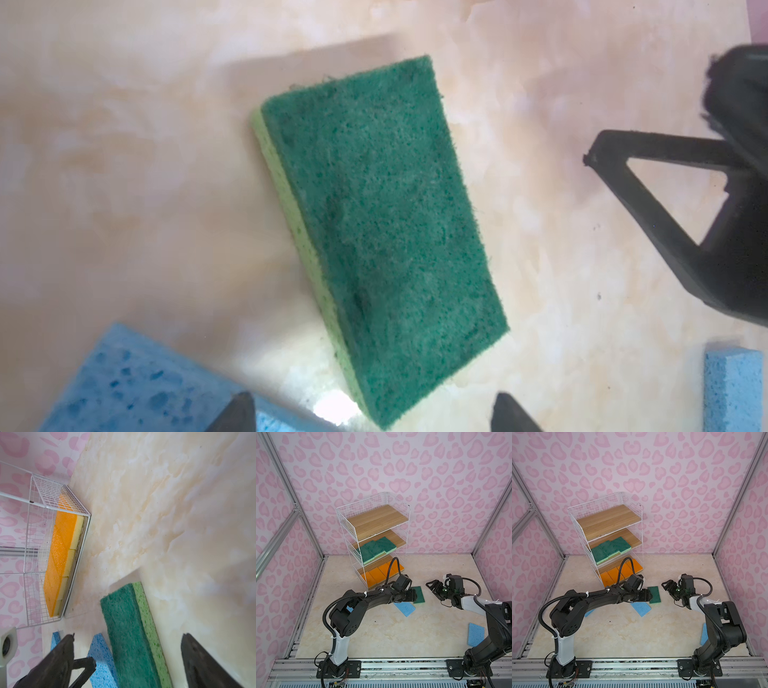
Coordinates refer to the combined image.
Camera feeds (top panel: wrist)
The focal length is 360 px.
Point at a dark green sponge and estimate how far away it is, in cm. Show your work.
Position in the image: (381, 243)
Edge pixels: (338, 80), (429, 393)
Size in the image = √((429 - 338)² + (393 - 80)²) = 326 px
Real size ≈ 11.3 cm
Distance = focal length · real size / size in the image = 360 · 11.3 / 326 = 12.5 cm
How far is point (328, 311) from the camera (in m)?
0.130
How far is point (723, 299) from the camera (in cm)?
14.8
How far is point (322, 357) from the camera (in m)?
0.140
